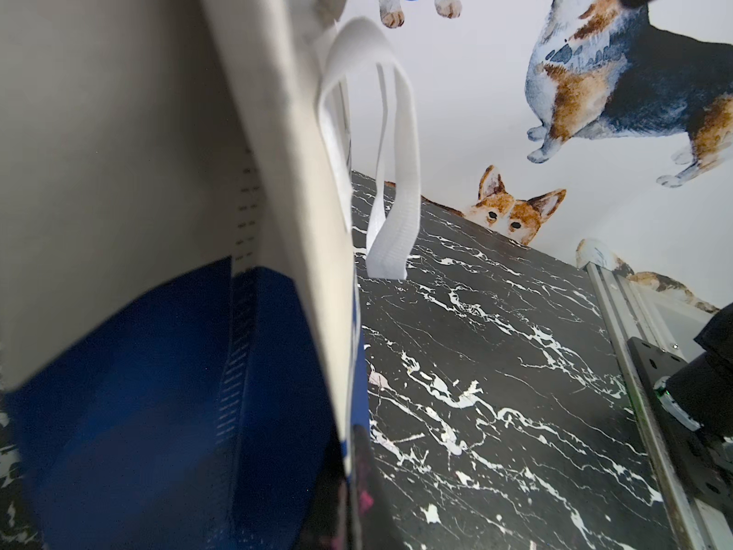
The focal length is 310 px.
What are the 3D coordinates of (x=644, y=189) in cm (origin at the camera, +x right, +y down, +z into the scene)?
(46.1, -13.4, 53.3)

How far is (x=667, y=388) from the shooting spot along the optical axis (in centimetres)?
36.4

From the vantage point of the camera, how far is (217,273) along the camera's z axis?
82mm

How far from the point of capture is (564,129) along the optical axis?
53.5cm

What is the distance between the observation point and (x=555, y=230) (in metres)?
0.613

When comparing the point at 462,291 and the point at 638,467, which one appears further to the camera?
the point at 462,291

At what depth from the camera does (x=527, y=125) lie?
0.552 metres

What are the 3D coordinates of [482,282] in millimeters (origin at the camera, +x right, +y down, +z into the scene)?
(167, 10, 458)

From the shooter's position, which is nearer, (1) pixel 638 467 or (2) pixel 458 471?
(2) pixel 458 471

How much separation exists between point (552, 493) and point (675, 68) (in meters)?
0.562

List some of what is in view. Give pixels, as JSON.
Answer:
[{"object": "white handle", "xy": [391, 156]}, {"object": "bag", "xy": [157, 380]}]

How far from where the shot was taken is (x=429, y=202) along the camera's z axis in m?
0.676

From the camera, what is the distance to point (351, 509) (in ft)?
0.217

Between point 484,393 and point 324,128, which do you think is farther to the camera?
point 484,393

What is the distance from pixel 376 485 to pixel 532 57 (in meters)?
0.636

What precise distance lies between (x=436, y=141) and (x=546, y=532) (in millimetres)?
571

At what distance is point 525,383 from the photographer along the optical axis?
337 millimetres

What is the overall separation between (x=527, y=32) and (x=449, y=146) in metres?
0.194
